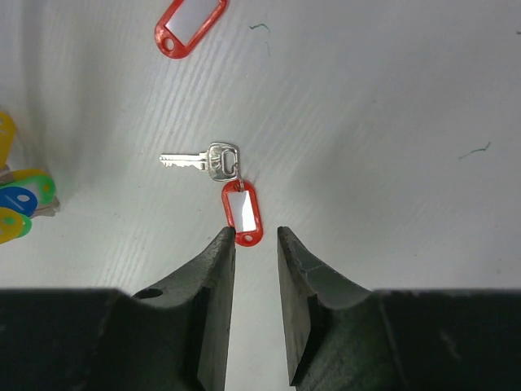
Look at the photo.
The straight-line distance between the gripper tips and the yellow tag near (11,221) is 13.4cm.
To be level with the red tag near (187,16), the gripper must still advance 9.9cm.
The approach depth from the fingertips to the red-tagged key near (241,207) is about 4.6cm.
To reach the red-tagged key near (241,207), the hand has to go left.
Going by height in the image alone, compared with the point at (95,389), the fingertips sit higher.
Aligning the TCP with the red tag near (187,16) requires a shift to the left.
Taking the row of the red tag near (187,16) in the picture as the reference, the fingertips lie below it.
